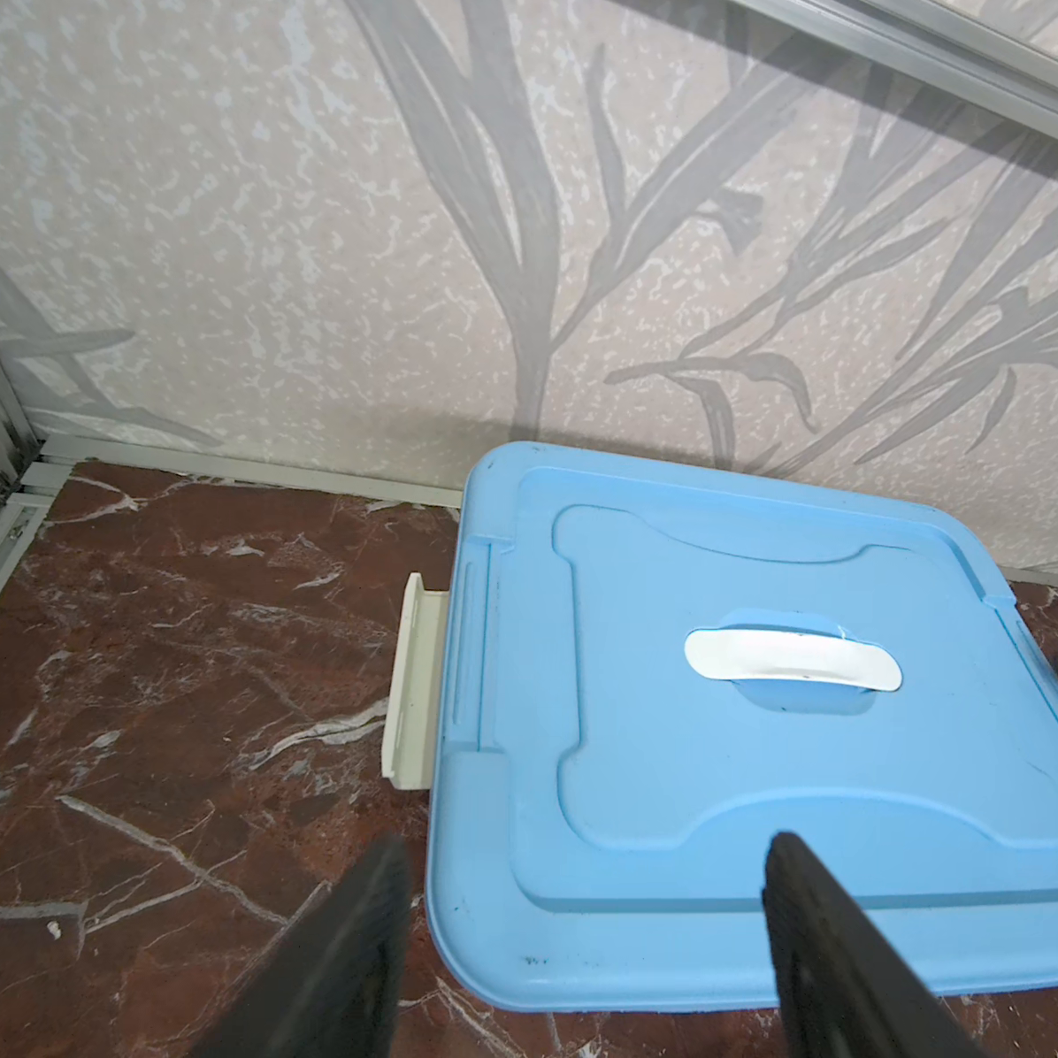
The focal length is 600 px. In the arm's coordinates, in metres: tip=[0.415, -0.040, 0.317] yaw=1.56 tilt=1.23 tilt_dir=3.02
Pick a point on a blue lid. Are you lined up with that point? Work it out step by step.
Blue lid: at (628, 764)
Going straight down, the gripper lands at: (458, 996)
Error right in the picture ≈ 0.058 m
Error up in the picture ≈ 0.073 m
Picture right, in the arm's axes = (cos(yaw), sin(yaw)) = (cos(1.56), sin(1.56)) = (0.011, 1.000)
Picture up, in the arm's axes = (-sin(yaw), cos(yaw)) = (-1.000, 0.011)
Move = error right × picture right + error up × picture up = 0.058 × (0.011, 1.000) + 0.073 × (-1.000, 0.011) = (-0.072, 0.059) m
New position = tip + move = (0.415, -0.040) + (-0.072, 0.059) = (0.343, 0.019) m
Distance to move = √((-0.072)² + 0.059²) = 0.093 m
Lined up (within 0.02 m)? 0.093 ≥ 0.02, so no
